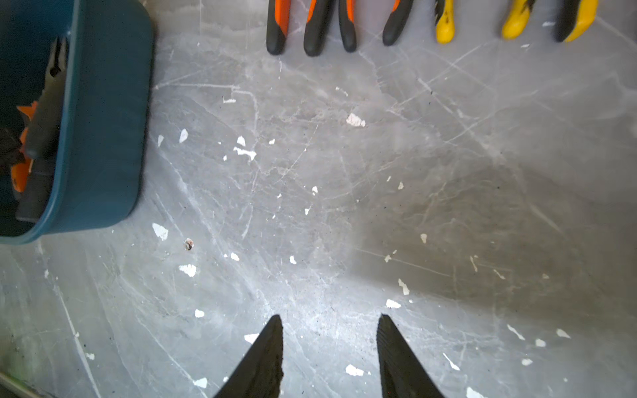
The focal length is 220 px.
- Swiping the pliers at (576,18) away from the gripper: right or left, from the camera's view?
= right
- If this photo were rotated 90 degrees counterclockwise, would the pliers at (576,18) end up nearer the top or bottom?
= top
